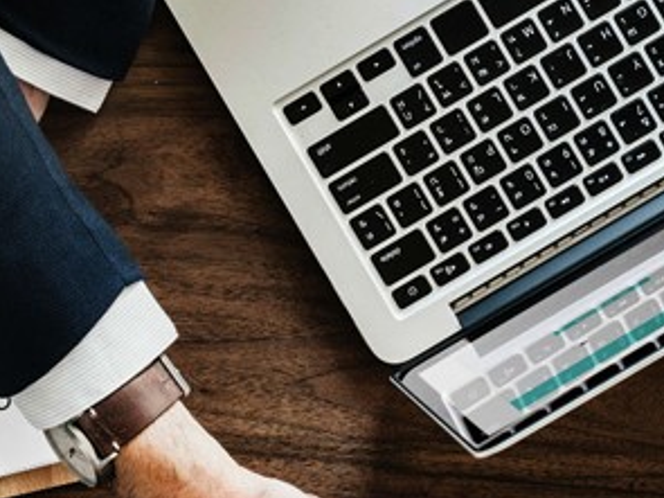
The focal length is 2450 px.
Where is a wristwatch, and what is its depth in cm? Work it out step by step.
Location: (118, 422)
Endpoints: (66, 463), (176, 370)
Span in the image = √((176 − 66)² + (463 − 370)²) = 144 px
Physical span ≈ 5.8 cm
Depth = focal length × physical span ÷ span in the image = 2450 × 5.8 ÷ 144 = 98.7 cm
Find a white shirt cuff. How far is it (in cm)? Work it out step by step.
Location: (100, 359)
Endpoints: (28, 420), (163, 307)
Span in the image = √((163 − 28)² + (420 − 307)²) = 176 px
Physical span ≈ 6.9 cm
Depth = focal length × physical span ÷ span in the image = 2450 × 6.9 ÷ 176 = 96.1 cm
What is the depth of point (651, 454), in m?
1.078
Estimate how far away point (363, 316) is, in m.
1.043
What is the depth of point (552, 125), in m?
1.025
